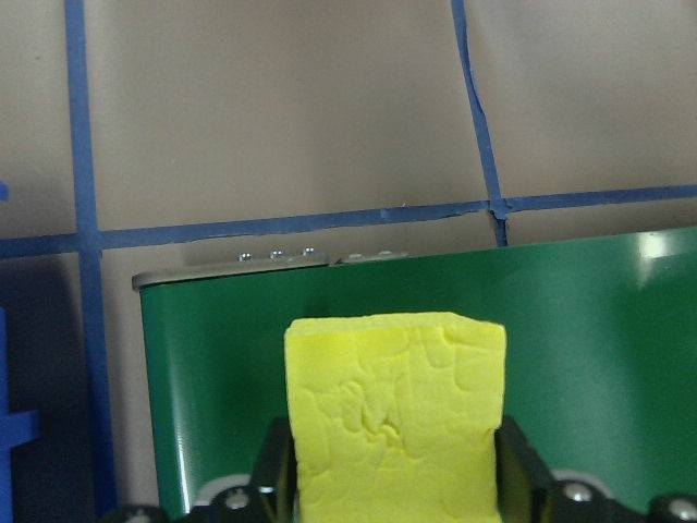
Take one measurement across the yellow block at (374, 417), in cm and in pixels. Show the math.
Physical size ≈ 5.8 cm
Endpoints: (290, 417), (500, 417)
Size in the image = 500 - 290 = 210 px
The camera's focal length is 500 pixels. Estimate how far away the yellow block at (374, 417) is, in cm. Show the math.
Distance from the camera = focal length · physical size / size in the image = 500 · 5.8 / 210 = 13.8 cm
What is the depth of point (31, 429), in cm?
23.7
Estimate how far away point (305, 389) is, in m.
0.14
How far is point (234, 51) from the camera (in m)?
0.31
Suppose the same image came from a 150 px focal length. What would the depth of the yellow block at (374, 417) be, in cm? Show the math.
Distance from the camera = focal length · physical size / size in the image = 150 · 5.8 / 210 = 4.1 cm
